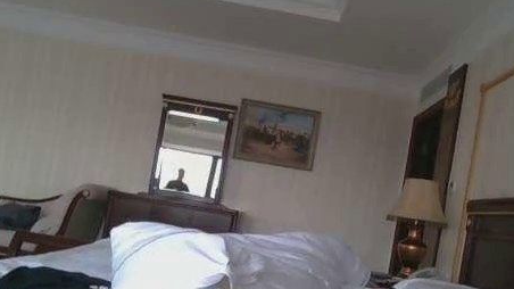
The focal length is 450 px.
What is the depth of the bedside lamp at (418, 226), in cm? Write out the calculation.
True size ≈ 56.8 cm
Edges: (409, 178), (424, 256)
Size in pixels = sqrt((424 - 409)^2 + (256 - 178)^2) = 79 px
Depth = focal length * true size / size in pixels = 450 * 56.8 / 79 = 323.5 cm
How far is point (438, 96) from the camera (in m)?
3.939
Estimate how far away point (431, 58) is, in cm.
399.6
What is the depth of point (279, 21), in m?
3.709
